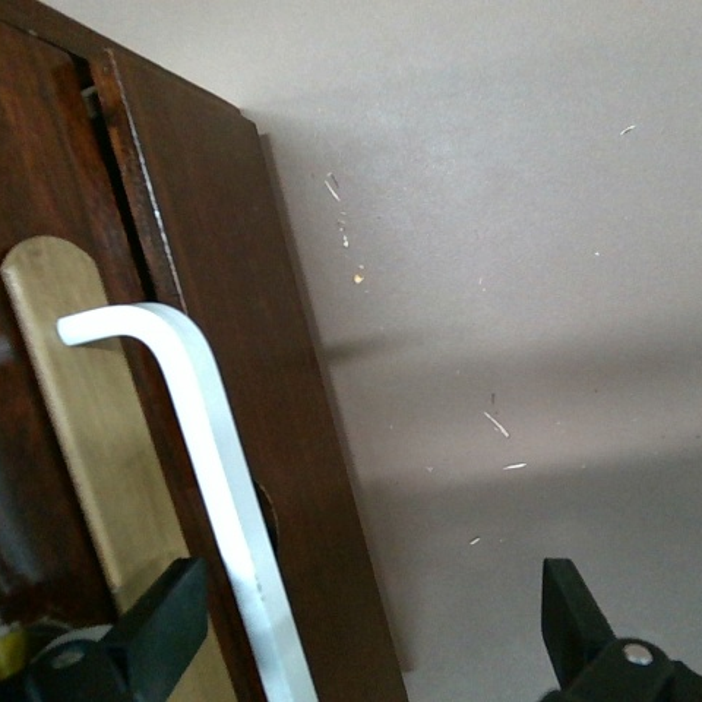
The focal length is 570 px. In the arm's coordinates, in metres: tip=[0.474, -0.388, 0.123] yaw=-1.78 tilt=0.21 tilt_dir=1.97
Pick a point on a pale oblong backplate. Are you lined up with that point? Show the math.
Pale oblong backplate: pixel (79, 440)
Spot straight below the gripper: (436, 425)
Gap right in the image ≈ -0.065 m
Gap up in the image ≈ 0.049 m, after correcting for the viewing angle (in raw pixels, the point is below the landing spot)
Image right, in the arm's axes = (cos(yaw), sin(yaw)) = (cos(-1.78), sin(-1.78)) = (-0.208, -0.978)
Image up, in the arm's axes = (-sin(yaw), cos(yaw)) = (0.978, -0.208)
Move = gap right × image right + gap up × image up = -0.065 × (-0.208, -0.978) + 0.049 × (0.978, -0.208) = (0.061, 0.053) m
Target = tip + move = (0.474, -0.388) + (0.061, 0.053) = (0.535, -0.335) m
Length of the move = √(0.061² + 0.053²) = 0.081 m
Lined up (within 0.02 m)? 0.081 ≥ 0.02, so no
